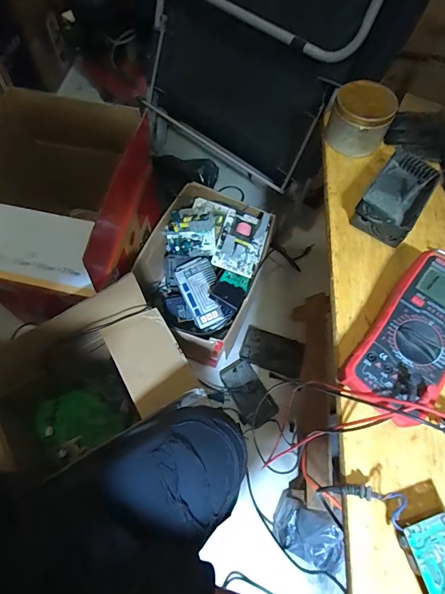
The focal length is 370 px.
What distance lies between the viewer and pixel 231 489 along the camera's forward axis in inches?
17.25

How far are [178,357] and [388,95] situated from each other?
517 millimetres

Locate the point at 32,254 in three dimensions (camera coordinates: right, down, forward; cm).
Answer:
(-37.1, -8.3, 72.7)

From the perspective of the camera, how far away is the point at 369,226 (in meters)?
0.472

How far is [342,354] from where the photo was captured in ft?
1.361

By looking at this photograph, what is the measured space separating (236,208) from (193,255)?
173 millimetres

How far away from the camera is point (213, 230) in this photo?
0.873 m

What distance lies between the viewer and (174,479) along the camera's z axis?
41.6 cm

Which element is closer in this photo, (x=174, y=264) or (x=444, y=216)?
(x=444, y=216)

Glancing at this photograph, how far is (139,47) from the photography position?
1.015m

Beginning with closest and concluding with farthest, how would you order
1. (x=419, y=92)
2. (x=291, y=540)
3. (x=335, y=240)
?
(x=335, y=240) < (x=291, y=540) < (x=419, y=92)

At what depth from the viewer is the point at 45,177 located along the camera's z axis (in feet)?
3.062

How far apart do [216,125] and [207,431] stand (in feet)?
2.781

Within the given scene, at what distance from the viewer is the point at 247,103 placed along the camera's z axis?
0.952 metres

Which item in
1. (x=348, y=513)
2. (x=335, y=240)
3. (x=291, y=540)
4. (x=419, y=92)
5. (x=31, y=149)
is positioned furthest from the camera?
(x=419, y=92)

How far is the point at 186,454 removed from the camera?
1.403 ft

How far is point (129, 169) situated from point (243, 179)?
424mm

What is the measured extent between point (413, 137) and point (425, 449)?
1.399 feet

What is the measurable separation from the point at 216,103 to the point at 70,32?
2.178 ft

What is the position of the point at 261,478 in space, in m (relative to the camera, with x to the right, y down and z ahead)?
(0.090, 0.418, 0.860)

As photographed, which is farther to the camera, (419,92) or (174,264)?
(419,92)

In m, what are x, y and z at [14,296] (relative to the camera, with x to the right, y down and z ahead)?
(-0.463, -0.002, 0.830)

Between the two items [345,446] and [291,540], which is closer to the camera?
[345,446]
